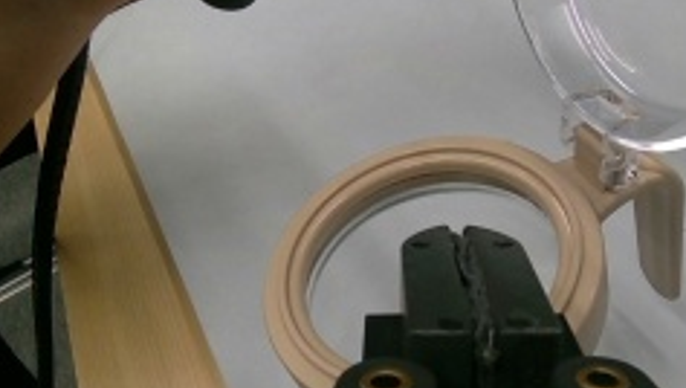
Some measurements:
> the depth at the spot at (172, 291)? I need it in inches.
12.3 inches
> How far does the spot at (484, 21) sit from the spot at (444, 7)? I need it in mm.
33 millimeters
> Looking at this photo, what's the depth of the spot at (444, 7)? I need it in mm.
384 millimeters
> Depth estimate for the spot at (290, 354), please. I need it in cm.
13.6 centimeters
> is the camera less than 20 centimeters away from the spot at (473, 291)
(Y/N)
Y
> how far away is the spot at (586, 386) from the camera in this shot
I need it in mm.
65 millimeters
